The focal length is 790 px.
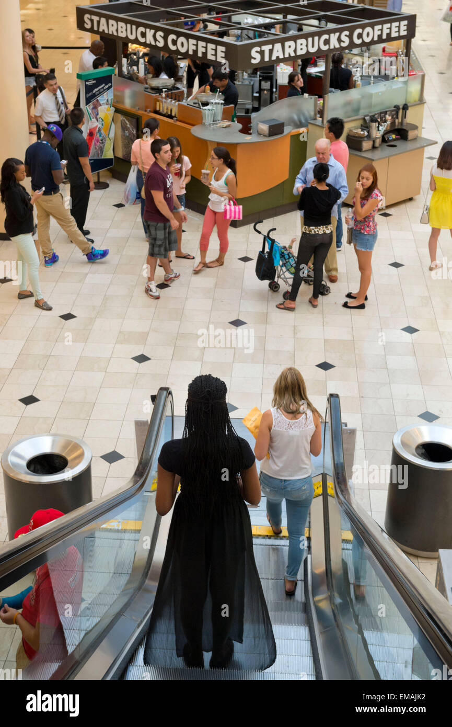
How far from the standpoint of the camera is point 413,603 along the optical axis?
2453 millimetres

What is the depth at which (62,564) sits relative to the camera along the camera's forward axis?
3.04 meters

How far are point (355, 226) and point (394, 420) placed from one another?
7.17 feet

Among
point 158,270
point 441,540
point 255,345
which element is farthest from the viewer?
point 158,270

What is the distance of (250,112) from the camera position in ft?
40.8

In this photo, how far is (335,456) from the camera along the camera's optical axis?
4.21 meters

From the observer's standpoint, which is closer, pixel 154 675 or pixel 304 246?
pixel 154 675

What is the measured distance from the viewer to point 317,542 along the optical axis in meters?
4.67

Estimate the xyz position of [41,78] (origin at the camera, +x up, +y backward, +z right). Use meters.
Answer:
(3.97, -11.05, -2.58)

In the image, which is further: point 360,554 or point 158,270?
point 158,270

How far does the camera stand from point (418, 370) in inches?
279

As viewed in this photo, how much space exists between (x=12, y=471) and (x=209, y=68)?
1074 centimetres

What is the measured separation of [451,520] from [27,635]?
123 inches

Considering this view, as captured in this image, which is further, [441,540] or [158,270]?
[158,270]

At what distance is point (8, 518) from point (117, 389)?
1.92 metres

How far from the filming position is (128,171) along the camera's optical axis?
36.8ft

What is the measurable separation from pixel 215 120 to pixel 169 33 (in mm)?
1265

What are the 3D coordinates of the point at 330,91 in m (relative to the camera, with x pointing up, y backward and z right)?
(3.89, -11.34, 1.50)

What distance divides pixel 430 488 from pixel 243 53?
19.6 ft

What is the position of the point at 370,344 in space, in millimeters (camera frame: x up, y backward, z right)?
(181, -7508, 1368)

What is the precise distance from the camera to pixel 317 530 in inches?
188

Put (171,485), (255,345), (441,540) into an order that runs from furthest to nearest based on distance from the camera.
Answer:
(255,345), (441,540), (171,485)

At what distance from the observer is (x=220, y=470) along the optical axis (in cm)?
308
